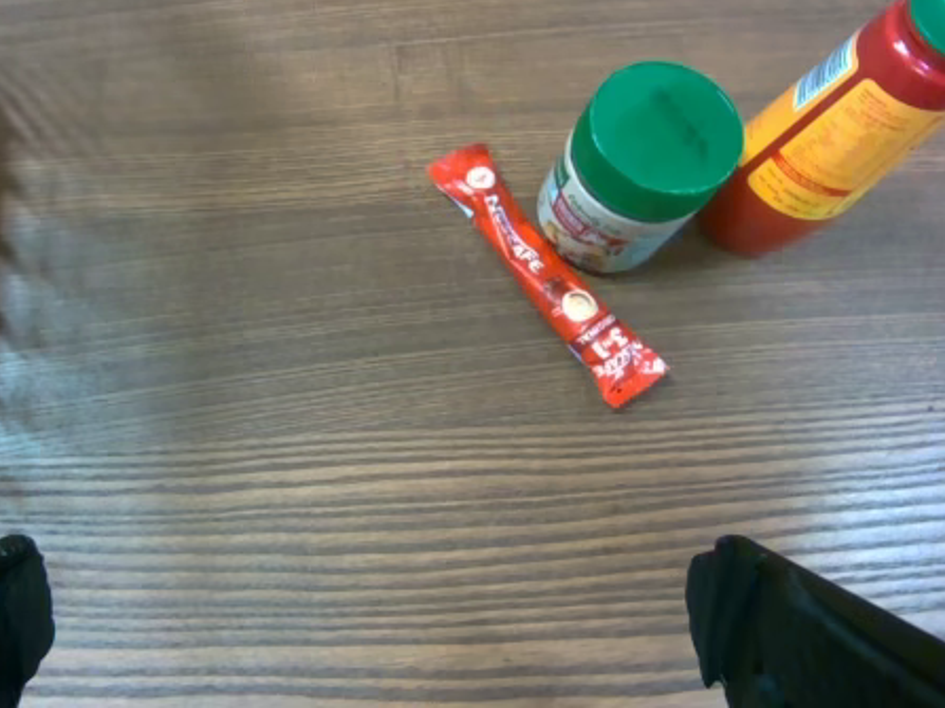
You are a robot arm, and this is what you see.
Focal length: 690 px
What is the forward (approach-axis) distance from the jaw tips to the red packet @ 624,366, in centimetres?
21.3 cm.
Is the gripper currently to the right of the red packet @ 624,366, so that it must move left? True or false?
False.
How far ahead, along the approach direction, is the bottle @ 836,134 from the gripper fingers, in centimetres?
21.5 cm.
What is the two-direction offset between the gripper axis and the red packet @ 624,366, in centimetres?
Right: 11.6 cm, then down: 8.6 cm.
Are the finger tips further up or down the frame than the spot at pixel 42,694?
Up.
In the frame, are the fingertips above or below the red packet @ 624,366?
Below.
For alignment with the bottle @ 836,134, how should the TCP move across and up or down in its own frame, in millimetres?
Right: 187 mm, then up: 22 mm.
